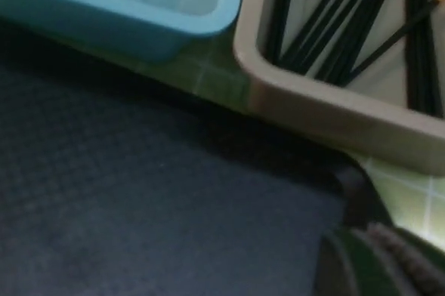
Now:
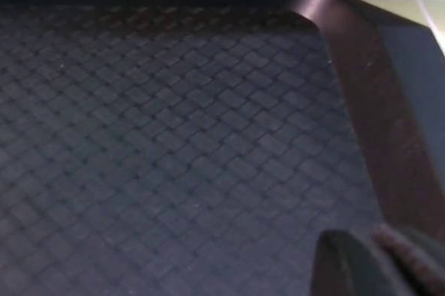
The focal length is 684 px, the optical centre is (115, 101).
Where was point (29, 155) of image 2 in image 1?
[121, 233]
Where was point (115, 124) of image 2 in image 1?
[181, 228]
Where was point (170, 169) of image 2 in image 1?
[202, 277]
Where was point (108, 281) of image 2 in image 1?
out of view
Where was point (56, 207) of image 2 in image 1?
[126, 278]
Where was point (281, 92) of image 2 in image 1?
[295, 242]
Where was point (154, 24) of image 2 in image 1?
[234, 150]
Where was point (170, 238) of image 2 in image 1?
out of view
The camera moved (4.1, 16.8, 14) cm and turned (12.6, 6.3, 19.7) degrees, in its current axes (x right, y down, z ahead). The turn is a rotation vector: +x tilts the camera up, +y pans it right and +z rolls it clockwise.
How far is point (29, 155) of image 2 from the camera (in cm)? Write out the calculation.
Match in image 1: (121, 233)
Lens distortion: small
With the camera's turn undone = (121, 233) rotated by (-12.6, -6.3, -19.7) degrees = (119, 399)
Shift in y = 399 − 155 = 244 px
Pixels from centre = 399 − 101 = 298 px
Depth = (focal length × move down − pixels from centre × move ahead) / shift = (684 × 16.8 − 298 × 14) / 244 = (11491.2 − 4172) / 244 = 7319.2 / 244 = 30.0 cm
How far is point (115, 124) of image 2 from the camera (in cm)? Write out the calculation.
Match in image 1: (181, 228)
Lens distortion: small
With the camera's turn undone = (181, 228) rotated by (-12.6, -6.3, -19.7) degrees = (176, 369)
Shift in y = 369 − 124 = 245 px
Pixels from centre = 369 − 101 = 268 px
Depth = (focal length × move down − pixels from centre × move ahead) / shift = (684 × 16.8 − 268 × 14) / 245 = (11491.2 − 3752) / 245 = 7739.2 / 245 = 31.6 cm
